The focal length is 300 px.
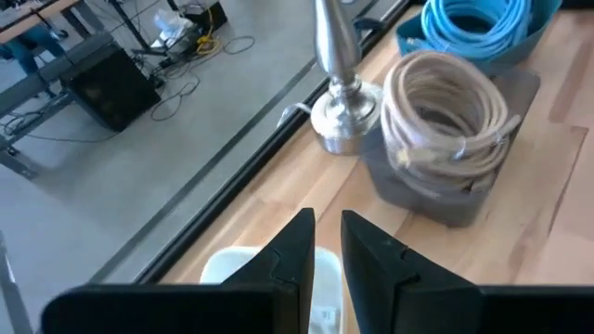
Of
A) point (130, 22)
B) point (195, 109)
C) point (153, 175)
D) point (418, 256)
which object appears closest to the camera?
point (418, 256)

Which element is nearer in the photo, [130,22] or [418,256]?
[418,256]

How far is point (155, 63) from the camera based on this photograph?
9.764 ft

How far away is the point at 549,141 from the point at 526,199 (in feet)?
0.32

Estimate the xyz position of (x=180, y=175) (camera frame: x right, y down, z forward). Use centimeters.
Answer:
(-77.4, 3.9, 195.0)

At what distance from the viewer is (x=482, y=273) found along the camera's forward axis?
0.30m

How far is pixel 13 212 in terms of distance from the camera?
2208 mm

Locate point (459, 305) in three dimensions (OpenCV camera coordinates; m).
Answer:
(0.021, 0.018, 0.039)

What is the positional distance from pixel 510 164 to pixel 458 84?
0.12 m

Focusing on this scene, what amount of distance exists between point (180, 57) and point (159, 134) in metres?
1.13

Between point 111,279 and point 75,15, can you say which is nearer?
point 111,279

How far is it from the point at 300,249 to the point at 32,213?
2.83 metres

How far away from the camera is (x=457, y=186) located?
327 millimetres

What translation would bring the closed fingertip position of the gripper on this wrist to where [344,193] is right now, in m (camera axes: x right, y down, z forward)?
(0.052, 0.013, 0.303)

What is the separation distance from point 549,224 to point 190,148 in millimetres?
2068

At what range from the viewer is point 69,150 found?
253.3 cm

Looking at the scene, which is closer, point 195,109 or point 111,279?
point 111,279

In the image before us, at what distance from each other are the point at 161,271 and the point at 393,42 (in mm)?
584

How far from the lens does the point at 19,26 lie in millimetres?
1996

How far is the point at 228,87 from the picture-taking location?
2.47m

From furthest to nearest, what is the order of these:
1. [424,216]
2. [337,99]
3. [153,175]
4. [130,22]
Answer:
1. [130,22]
2. [153,175]
3. [337,99]
4. [424,216]

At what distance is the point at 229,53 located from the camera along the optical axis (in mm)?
2862

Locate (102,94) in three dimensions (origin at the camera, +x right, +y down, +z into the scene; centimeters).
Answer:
(-152.5, -58.6, 230.3)

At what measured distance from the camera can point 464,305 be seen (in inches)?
1.50

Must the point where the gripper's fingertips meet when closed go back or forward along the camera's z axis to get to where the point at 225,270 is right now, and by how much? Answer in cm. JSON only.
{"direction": "forward", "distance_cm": 19.1}

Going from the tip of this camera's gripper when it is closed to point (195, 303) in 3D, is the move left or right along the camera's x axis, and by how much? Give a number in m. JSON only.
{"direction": "left", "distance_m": 0.023}

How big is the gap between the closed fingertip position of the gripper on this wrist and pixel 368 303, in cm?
3.8
